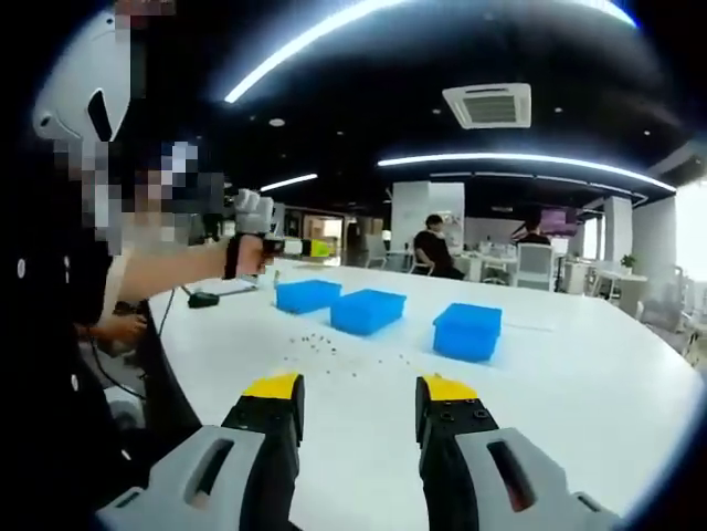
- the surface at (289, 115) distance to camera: 260.7 centimeters.
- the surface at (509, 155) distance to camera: 281.4 centimeters.
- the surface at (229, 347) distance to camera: 34.4 centimeters.
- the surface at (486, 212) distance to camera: 448.4 centimeters.
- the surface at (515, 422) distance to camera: 17.6 centimeters.
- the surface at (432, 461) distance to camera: 5.2 centimeters.
